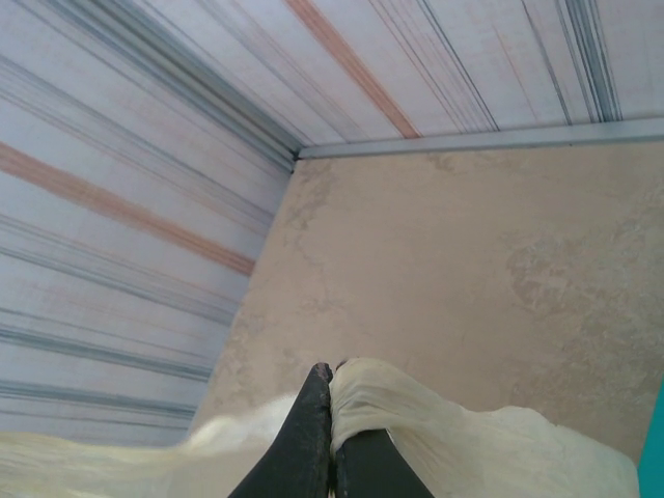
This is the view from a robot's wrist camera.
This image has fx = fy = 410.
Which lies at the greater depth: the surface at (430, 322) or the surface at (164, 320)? Comparing how far the surface at (430, 322) and the surface at (164, 320) are from the camera, the farther is the surface at (164, 320).
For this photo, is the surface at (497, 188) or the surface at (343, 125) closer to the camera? Of the surface at (343, 125) and the surface at (497, 188), the one nearer the lens is the surface at (497, 188).
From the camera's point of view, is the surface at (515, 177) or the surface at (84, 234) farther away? Comparing the surface at (84, 234) with the surface at (515, 177), the object at greater depth is the surface at (84, 234).
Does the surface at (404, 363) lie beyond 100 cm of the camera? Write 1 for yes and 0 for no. 0
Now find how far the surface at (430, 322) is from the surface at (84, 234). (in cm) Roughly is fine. The surface at (430, 322) lies at a distance from the surface at (84, 234) of about 53 cm.
